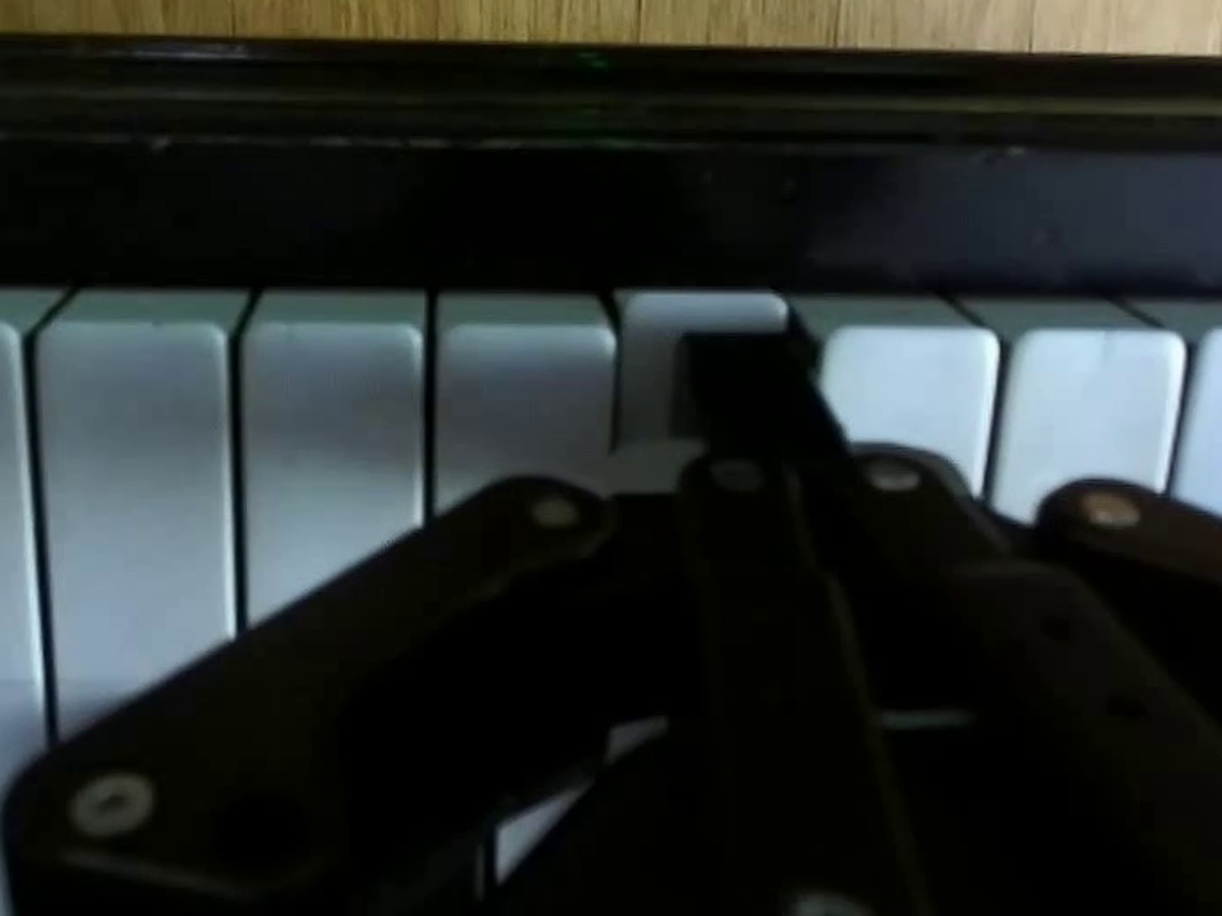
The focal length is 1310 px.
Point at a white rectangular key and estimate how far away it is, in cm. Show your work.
Location: (135, 364)
Endpoints: (45, 513), (233, 513)
Apparent size = 233 - 45 = 188 px
True size ~ 2.3 cm
Distance from the camera = focal length * true size / apparent size = 1310 * 2.3 / 188 = 16.0 cm
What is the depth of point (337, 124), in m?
0.17
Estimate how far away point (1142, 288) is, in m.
0.18
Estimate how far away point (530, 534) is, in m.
0.12
